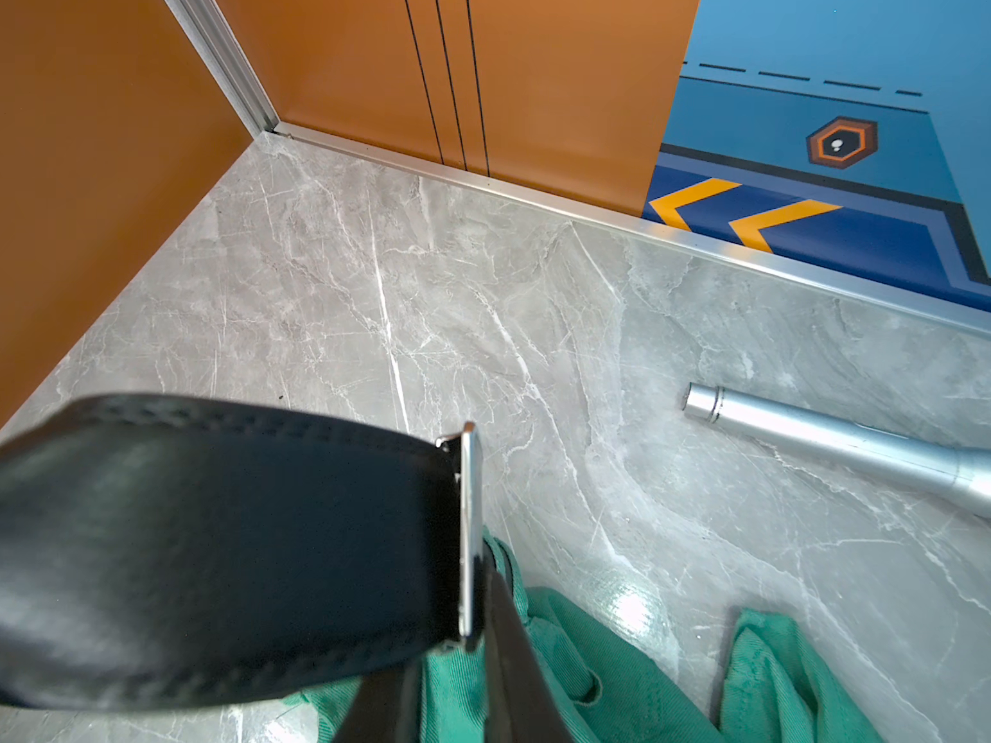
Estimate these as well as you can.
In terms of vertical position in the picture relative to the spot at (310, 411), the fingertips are further down.
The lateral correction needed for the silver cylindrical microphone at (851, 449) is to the right.
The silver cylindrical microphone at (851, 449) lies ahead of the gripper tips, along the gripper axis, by 203 mm.
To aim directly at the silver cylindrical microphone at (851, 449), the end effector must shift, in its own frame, down.
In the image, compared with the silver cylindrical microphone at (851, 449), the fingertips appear lower.
